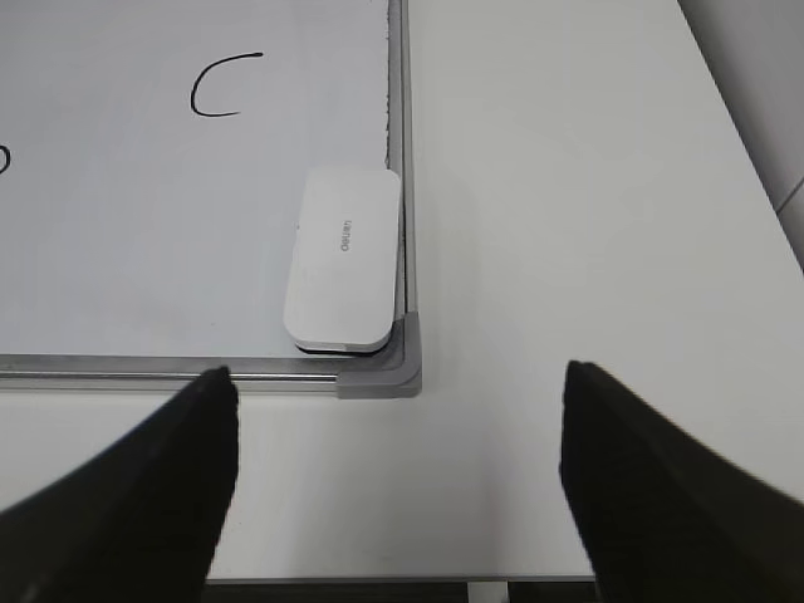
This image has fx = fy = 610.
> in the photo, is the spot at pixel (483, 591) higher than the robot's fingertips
no
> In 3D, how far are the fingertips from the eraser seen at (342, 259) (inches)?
10.1 in
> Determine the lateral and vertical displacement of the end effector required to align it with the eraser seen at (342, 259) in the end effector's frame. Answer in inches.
1.2 in to the left, then 2.8 in down
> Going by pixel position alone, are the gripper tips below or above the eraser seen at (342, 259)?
below
